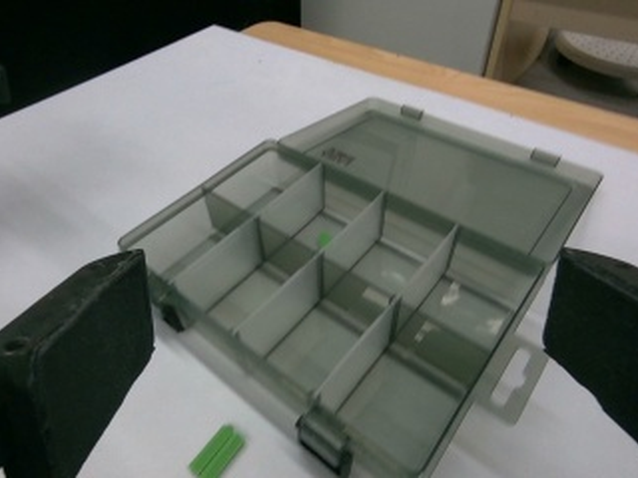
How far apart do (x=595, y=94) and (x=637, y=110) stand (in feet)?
0.49

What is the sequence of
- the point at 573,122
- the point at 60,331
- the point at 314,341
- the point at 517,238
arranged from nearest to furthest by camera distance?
the point at 60,331 → the point at 314,341 → the point at 517,238 → the point at 573,122

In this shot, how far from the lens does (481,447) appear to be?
20.0cm

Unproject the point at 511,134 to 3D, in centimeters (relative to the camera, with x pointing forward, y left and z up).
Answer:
(37.1, -16.3, 8.9)

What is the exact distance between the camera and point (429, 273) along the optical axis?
0.24 metres

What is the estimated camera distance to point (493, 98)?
17.73 inches

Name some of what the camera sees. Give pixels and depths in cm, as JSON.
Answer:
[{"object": "box", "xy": [178, 224], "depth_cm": 27.0}]

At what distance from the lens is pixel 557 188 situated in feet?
1.03

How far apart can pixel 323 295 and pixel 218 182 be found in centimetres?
10.1

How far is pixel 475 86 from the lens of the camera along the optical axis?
47.0 centimetres

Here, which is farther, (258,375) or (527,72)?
(527,72)

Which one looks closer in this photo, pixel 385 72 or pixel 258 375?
pixel 258 375

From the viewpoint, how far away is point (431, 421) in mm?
208

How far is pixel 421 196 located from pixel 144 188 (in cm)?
21.5

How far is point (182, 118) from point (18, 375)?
394mm

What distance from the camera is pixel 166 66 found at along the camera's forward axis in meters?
0.49

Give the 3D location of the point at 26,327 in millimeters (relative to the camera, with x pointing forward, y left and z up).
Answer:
(59, 41, -12)

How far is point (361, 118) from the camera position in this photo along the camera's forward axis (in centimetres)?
37.6
